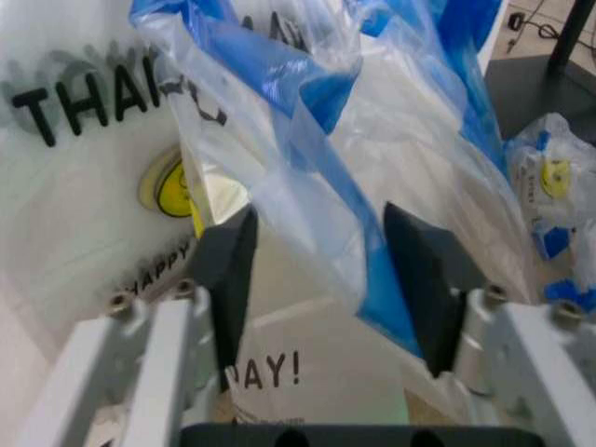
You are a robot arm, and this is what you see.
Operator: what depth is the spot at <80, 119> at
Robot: 8.3 inches.
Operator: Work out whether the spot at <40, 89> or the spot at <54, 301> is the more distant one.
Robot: The spot at <54, 301>.
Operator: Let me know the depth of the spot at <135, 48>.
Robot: 8.5 inches.
